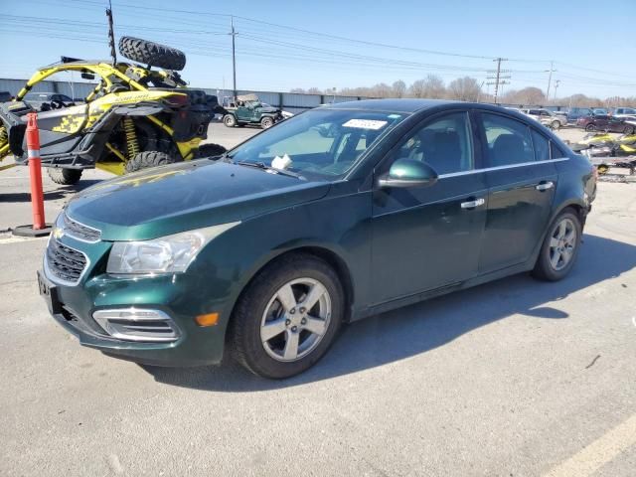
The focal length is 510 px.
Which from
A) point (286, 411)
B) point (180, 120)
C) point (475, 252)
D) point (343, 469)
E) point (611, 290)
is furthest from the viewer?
point (180, 120)

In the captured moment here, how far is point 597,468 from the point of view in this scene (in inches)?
91.5

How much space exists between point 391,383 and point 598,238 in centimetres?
494

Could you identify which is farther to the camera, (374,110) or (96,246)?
(374,110)

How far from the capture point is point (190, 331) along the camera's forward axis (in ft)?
8.43

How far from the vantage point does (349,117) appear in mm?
3871

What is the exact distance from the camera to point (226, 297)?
8.52 feet

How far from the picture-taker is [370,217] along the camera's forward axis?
10.3 feet

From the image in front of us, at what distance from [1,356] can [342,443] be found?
87.1 inches

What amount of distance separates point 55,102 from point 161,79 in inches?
83.1

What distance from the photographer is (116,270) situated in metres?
2.57

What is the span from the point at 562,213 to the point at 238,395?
11.1 feet

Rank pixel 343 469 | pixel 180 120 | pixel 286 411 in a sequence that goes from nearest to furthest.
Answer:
pixel 343 469 → pixel 286 411 → pixel 180 120

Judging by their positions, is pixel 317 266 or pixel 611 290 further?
pixel 611 290

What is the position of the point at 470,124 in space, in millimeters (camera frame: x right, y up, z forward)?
(1166, 870, 3893)

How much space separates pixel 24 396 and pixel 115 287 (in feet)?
2.81

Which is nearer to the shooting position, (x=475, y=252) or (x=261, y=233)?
(x=261, y=233)

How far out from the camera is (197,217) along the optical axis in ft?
8.58

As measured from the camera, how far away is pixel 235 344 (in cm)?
277

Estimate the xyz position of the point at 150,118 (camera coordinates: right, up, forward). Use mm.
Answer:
(-2522, 1804, 7672)

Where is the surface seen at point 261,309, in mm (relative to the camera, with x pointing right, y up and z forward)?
(-303, -383, 2748)

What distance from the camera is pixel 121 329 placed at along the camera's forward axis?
2.60m

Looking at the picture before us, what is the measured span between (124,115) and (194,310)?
579cm
